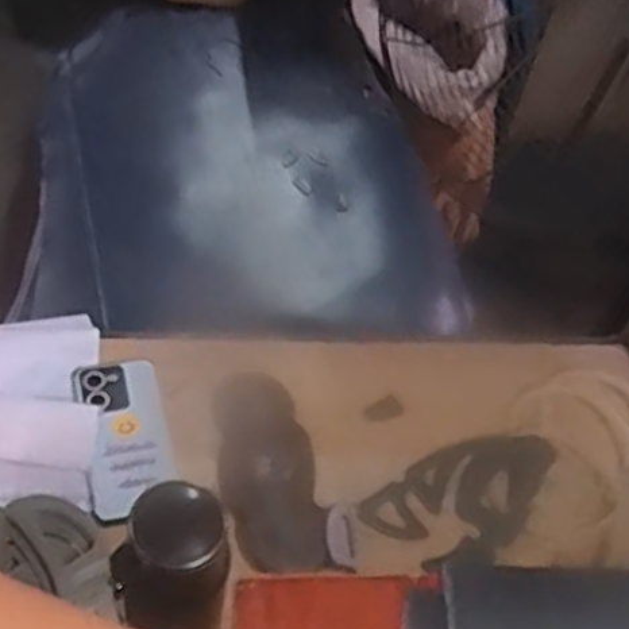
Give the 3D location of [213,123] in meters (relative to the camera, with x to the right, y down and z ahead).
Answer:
(-0.171, -0.326, 1.495)

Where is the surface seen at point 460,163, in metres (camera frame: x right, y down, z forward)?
(0.294, -0.303, 1.797)

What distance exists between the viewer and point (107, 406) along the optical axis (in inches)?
33.45

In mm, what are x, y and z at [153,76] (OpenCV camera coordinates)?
(-282, -418, 1527)

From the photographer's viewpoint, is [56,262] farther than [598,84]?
No

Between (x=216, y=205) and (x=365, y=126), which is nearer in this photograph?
(x=216, y=205)

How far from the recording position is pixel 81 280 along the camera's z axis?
123.4 cm

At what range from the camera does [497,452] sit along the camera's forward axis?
2.927 feet

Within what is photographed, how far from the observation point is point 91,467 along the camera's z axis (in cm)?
81.5

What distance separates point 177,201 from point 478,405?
63.0 cm

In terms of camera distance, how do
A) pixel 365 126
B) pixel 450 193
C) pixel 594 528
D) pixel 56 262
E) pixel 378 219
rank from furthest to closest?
1. pixel 450 193
2. pixel 365 126
3. pixel 378 219
4. pixel 56 262
5. pixel 594 528

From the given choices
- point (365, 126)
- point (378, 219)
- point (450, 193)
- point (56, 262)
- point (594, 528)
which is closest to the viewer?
point (594, 528)

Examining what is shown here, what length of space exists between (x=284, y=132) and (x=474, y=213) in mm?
622

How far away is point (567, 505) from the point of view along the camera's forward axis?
0.871 meters

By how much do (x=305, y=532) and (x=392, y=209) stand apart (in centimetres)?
78.4

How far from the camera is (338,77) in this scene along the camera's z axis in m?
1.667

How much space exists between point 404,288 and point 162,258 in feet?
1.224

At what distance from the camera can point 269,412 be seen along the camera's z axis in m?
0.875

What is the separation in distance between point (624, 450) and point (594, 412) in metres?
0.045

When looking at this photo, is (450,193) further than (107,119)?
Yes

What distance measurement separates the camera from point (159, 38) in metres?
1.608

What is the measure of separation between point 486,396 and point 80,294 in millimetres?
588

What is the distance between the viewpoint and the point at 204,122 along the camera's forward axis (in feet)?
4.893
